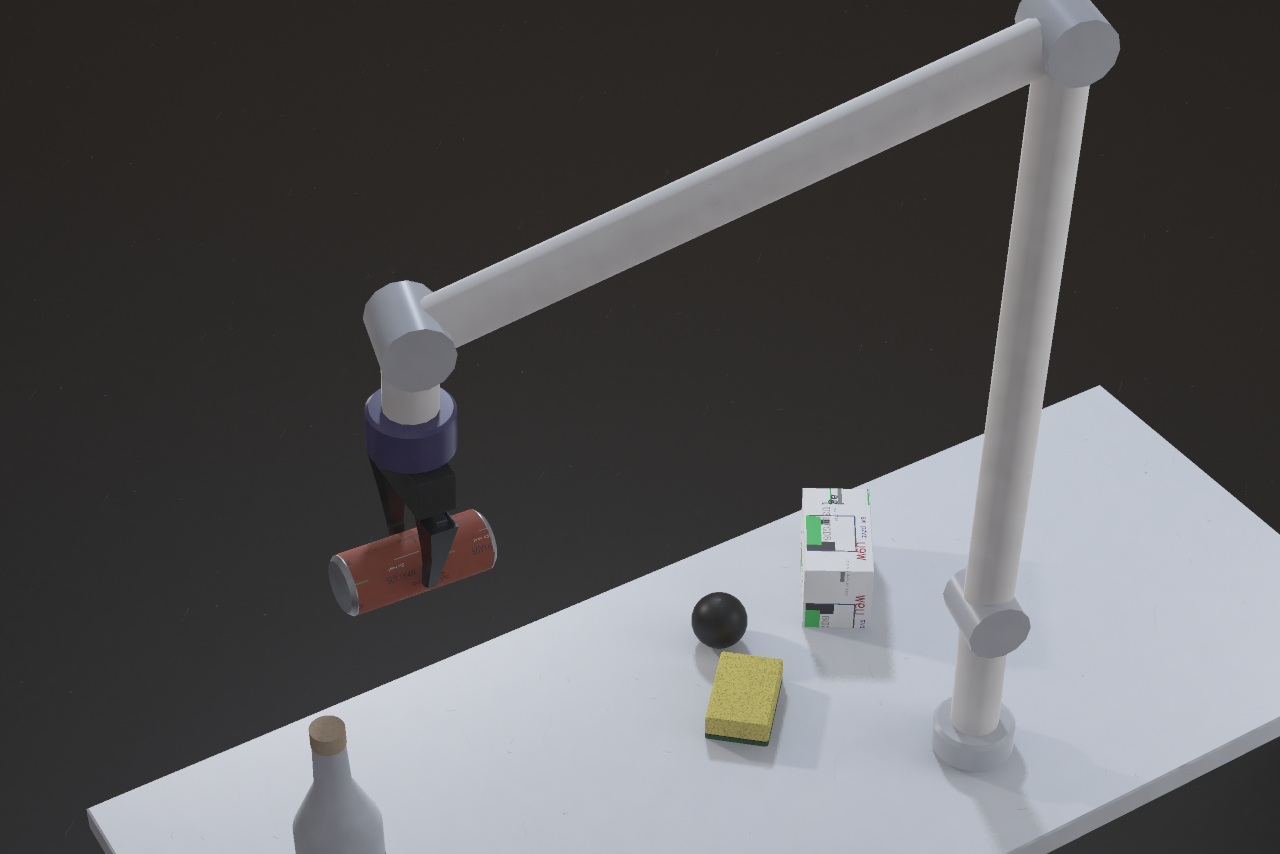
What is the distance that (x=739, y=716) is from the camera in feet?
8.339

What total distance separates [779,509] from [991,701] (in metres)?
1.465

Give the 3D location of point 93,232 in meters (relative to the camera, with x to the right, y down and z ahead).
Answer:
(-0.933, -0.332, 4.498)

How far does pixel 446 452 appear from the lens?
2.093 metres

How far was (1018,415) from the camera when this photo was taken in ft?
7.427

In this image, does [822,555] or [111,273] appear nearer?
[822,555]

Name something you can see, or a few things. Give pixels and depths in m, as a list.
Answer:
- ball (719, 620): 2.617 m
- sponge (744, 699): 2.559 m

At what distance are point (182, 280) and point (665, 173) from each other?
866 millimetres

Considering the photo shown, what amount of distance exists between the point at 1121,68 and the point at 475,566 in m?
2.992

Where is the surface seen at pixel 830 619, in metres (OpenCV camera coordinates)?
(0.193, 0.195, 2.670)

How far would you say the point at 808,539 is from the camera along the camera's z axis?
2.665m

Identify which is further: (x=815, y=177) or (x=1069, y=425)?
(x=1069, y=425)

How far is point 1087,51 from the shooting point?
2028 mm

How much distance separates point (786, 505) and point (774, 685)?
4.531ft

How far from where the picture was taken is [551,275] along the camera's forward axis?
2026 mm

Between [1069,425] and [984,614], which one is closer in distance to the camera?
[984,614]

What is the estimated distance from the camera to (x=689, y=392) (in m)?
4.156

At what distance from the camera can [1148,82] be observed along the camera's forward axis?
485.8cm
